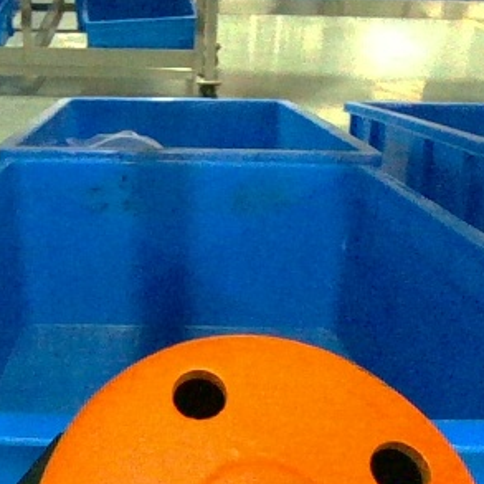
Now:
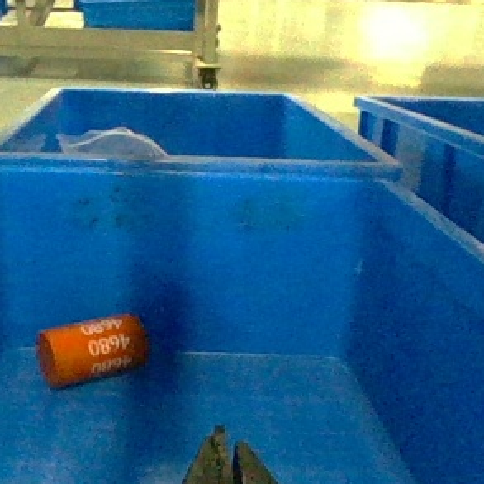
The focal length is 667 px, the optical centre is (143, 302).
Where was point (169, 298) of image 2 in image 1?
[173, 275]
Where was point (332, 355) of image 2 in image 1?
[321, 326]
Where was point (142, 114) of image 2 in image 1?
[146, 120]
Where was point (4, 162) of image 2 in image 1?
[23, 155]
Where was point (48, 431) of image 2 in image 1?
[67, 390]
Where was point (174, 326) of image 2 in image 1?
[178, 302]
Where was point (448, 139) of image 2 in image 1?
[426, 134]
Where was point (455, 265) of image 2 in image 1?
[421, 227]
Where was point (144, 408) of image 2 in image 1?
hidden
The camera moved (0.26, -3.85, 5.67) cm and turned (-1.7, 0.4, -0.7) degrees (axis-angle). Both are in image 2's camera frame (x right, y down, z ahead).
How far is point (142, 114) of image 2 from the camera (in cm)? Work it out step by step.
Same point in image 1: (146, 120)
Lens distortion: small
Corrected for the turn = (146, 120) rotated by (1.7, -0.4, 0.7) degrees = (144, 99)
Parallax in y = 99 - 114 = -15 px
Pixels from centre = 99 - 302 = -203 px
Depth = (focal length * move down - pixels from centre * move ahead) / parallax = (667 * (-3.85) - (-203) * 5.67) / (-15) = (-2567.95 - (-1151.01)) / (-15) = -1416.94 / (-15) = 94.5 cm
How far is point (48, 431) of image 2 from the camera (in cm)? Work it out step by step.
Same point in image 1: (67, 390)
Lens distortion: small
Corrected for the turn = (67, 390) rotated by (1.7, -0.4, 0.7) degrees = (62, 369)
Parallax in y = 369 - 431 = -62 px
Pixels from centre = 369 - 302 = 67 px
Depth = (focal length * move down - pixels from centre * move ahead) / parallax = (667 * (-3.85) - 67 * 5.67) / (-62) = (-2567.95 - 379.89) / (-62) = -2947.84 / (-62) = 47.5 cm
